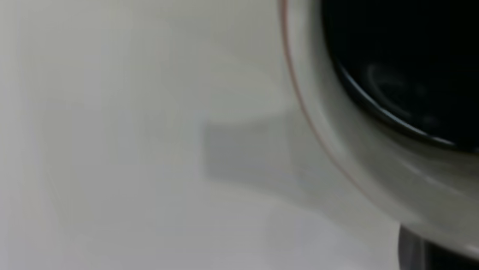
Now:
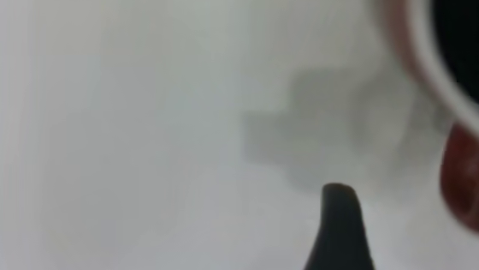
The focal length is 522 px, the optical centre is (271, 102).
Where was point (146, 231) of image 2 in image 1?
[110, 107]
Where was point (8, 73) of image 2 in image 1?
out of view
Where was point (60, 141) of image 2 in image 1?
out of view
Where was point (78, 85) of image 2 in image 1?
out of view
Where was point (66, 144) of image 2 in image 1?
out of view
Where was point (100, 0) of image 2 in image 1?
out of view
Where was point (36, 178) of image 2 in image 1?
out of view
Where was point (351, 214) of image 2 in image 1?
on the gripper
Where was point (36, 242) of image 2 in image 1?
out of view
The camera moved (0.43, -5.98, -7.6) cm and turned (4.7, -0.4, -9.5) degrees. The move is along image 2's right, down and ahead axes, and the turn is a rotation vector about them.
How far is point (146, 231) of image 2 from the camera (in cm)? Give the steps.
Same point in image 1: (110, 107)
Lens distortion: small
With the camera's turn undone = (110, 107) rotated by (-4.7, 0.4, 9.5) degrees = (111, 123)
Shift in y = 123 - 231 = -108 px
Pixels from centre = 123 - 102 = 21 px
Depth = (focal length * move down - pixels from centre * move ahead) / shift = (522 * (-5.98) - 21 * (-7.6)) / (-108) = (-3121.56 - (-159.6)) / (-108) = -2961.96 / (-108) = 27.4 cm
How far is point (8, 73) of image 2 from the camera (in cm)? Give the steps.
Same point in image 1: out of view, so can't triangulate
Depth: about 27.0 cm
